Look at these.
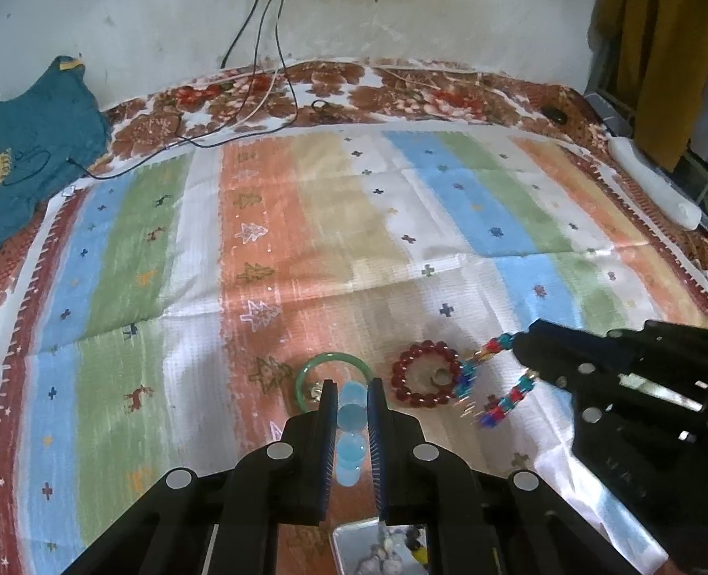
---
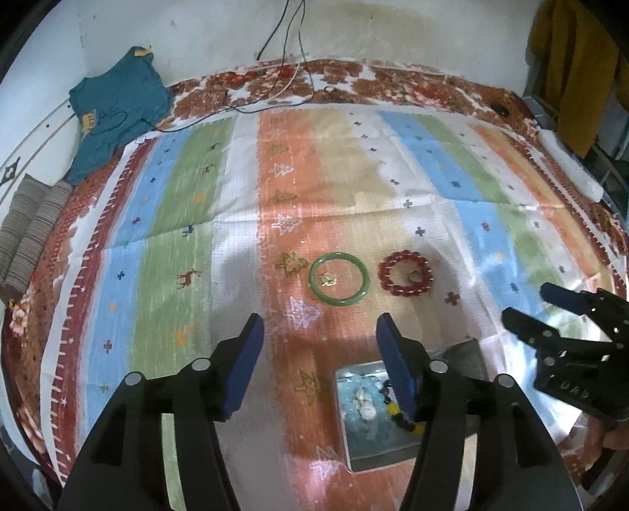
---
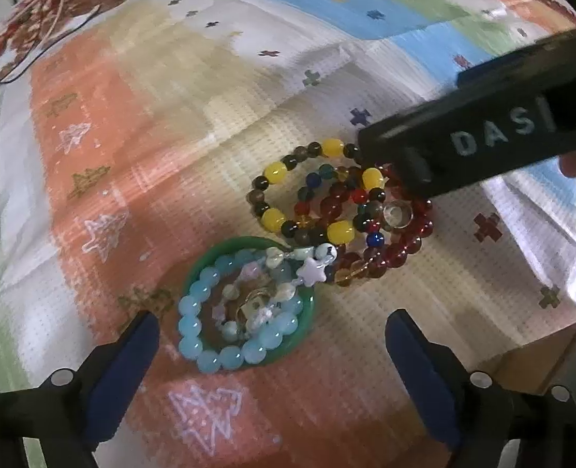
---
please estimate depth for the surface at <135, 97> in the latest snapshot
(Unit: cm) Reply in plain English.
It's about 25.1 cm away.

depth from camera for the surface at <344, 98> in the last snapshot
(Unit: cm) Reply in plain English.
Approximately 22.0 cm.

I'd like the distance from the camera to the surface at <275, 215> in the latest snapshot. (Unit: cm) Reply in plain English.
Its depth is about 18.2 cm.

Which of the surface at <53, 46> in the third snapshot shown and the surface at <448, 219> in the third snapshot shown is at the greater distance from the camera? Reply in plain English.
My answer is the surface at <53, 46> in the third snapshot shown.

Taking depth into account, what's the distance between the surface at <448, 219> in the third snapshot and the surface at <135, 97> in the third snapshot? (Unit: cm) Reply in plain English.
Roughly 27.5 cm.

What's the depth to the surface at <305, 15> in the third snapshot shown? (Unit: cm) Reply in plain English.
Roughly 28.4 cm.

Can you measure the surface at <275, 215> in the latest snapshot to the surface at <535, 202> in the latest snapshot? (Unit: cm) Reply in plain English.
Looks like 17.9 cm.

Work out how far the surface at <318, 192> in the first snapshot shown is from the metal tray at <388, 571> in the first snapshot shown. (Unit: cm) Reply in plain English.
Close to 46.1 cm.

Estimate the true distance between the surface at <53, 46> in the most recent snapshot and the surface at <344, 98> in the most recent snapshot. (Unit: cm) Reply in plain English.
Approximately 48.9 cm.

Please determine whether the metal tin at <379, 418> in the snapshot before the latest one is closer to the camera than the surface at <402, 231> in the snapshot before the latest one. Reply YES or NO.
YES.

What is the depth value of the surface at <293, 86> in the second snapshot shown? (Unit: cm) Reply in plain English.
Looks like 64.9 cm.

